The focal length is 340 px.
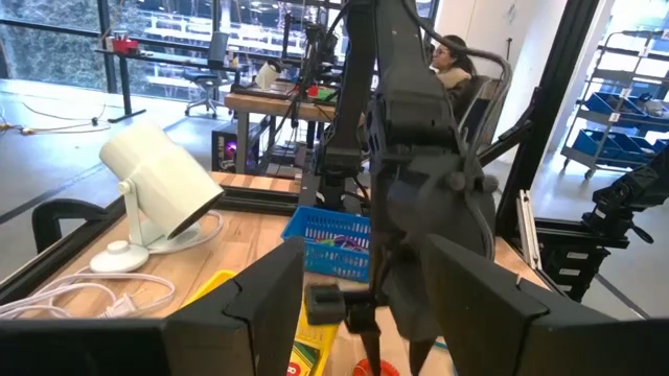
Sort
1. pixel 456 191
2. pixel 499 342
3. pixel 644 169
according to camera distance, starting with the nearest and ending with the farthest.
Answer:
pixel 499 342 → pixel 456 191 → pixel 644 169

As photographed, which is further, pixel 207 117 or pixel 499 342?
pixel 207 117

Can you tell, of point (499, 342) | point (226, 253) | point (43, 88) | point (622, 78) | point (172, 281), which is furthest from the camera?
point (43, 88)

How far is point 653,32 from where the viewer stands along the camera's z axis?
3300 mm

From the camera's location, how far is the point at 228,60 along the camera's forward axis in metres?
3.598

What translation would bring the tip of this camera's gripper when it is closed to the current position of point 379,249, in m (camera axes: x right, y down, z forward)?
(0.029, 0.033, 0.194)

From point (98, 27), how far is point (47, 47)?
62.8 centimetres

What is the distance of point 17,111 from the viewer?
3.559 m

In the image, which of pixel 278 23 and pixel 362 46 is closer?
pixel 362 46

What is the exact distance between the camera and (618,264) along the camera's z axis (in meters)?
2.377

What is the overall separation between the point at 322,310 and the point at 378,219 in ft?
0.306

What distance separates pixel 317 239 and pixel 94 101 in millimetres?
4318

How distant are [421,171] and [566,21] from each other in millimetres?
512

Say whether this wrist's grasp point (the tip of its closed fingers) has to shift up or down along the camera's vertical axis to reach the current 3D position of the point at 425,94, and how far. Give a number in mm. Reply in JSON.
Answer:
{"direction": "up", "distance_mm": 104}

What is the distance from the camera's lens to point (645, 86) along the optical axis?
11.211 ft

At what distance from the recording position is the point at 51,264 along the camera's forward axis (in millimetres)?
426

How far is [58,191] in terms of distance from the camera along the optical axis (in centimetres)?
230.0

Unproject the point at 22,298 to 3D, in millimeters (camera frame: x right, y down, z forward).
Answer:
(-354, 121, 378)

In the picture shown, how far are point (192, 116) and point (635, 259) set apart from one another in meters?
4.431

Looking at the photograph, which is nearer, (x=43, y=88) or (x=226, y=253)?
(x=226, y=253)

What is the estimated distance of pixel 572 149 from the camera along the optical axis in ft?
12.775

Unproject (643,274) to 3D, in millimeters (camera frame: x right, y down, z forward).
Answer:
(2115, 572, 2310)

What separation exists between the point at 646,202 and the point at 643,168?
2.59 inches

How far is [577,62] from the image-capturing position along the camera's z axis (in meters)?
0.565

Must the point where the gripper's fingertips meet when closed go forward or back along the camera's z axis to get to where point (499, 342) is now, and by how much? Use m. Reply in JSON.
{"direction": "back", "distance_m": 0.043}

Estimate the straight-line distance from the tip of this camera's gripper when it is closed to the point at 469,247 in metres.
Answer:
0.144

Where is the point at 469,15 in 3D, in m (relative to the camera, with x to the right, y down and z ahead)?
(1.468, -1.943, 3.699)
